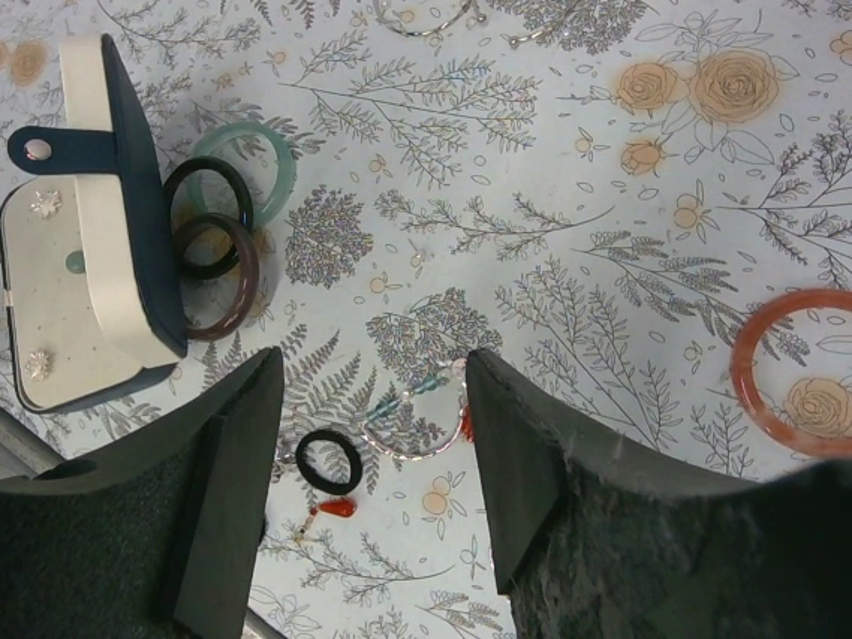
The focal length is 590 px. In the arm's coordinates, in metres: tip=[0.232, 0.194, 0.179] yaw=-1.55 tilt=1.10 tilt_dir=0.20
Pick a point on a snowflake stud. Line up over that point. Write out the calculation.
Snowflake stud: at (48, 201)
Where the gripper would land: (487, 381)
Gap right in the image ≈ -0.275 m
Gap up in the image ≈ 0.120 m
Image right, in the arm's axes = (cos(yaw), sin(yaw)) = (cos(-1.55), sin(-1.55)) = (0.021, -1.000)
Image up, in the arm's axes = (-sin(yaw), cos(yaw)) = (1.000, 0.021)
Move = gap right · image right + gap up · image up = -0.275 · (0.021, -1.000) + 0.120 · (1.000, 0.021) = (0.114, 0.278) m
New position = tip + move = (0.232, 0.194) + (0.114, 0.278) = (0.346, 0.472) m
Length of the move = √(0.114² + 0.278²) = 0.300 m
Lined up to begin with (within 0.02 m)? 0.300 ≥ 0.02, so no
